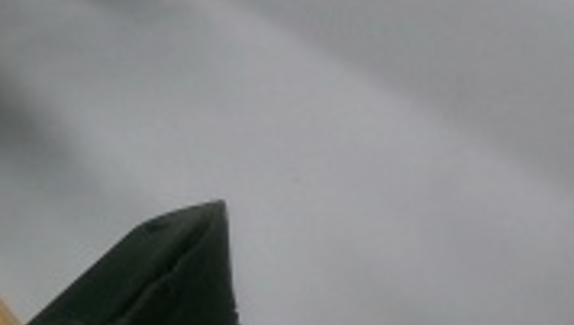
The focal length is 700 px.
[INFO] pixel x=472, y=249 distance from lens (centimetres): 20.2
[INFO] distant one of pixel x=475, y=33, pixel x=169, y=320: pixel x=475, y=33
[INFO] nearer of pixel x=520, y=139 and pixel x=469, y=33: pixel x=520, y=139
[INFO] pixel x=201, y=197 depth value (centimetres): 24.5
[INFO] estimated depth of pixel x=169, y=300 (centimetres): 7.8
